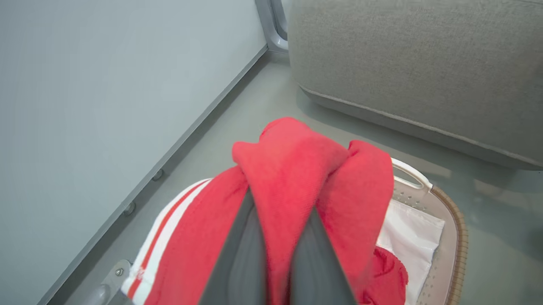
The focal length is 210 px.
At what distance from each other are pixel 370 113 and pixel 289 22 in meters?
0.253

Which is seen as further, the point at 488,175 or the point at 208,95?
the point at 208,95

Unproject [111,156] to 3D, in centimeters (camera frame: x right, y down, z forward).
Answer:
(-34.3, 2.2, 43.0)

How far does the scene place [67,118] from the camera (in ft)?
1.129

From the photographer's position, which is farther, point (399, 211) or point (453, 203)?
point (399, 211)

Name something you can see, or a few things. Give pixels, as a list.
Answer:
- red clothing (293, 169)

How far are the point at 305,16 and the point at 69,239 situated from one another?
2.159 feet

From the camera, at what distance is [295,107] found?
0.623 m

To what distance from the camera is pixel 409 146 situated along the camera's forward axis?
18.91 inches

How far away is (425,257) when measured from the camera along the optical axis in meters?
0.299

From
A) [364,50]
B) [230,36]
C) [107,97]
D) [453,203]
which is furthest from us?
[230,36]

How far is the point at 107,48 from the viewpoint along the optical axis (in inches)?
14.01

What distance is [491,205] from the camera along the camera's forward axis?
38.8 cm

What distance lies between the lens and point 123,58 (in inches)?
15.08

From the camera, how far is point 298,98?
64.1cm

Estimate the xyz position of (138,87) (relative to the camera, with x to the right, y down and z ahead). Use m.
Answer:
(-0.281, -0.123, 0.426)

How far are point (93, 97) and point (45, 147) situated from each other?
0.378 feet

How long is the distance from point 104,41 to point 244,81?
43.8 centimetres
